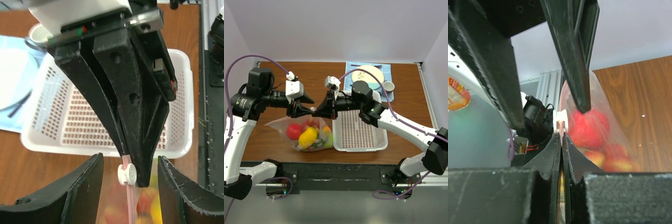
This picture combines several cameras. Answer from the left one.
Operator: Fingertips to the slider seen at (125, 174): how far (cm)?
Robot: Distance is 1.3 cm.
